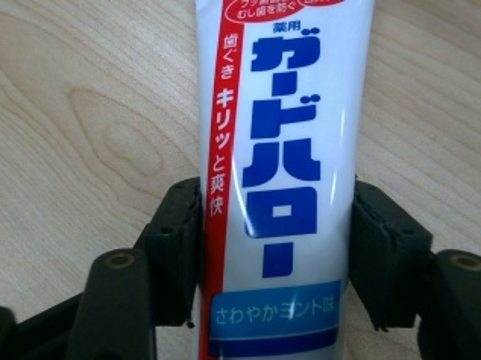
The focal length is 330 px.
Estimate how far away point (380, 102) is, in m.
0.11
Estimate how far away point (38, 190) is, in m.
0.12
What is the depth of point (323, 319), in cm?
7.3
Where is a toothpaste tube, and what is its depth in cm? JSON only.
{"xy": [284, 47], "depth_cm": 9.6}
